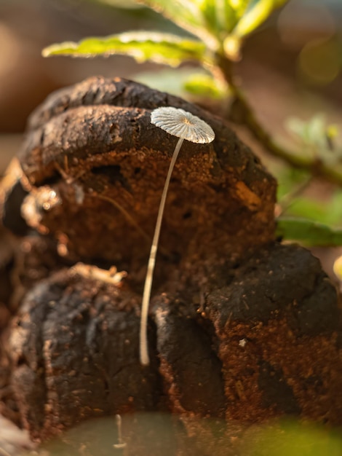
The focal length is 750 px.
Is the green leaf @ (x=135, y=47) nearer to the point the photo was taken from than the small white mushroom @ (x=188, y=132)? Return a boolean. False
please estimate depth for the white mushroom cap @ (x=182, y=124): 6.6 inches.
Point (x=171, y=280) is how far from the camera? 7.8 inches.
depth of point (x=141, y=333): 7.2 inches.
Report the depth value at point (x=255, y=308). 7.0 inches.
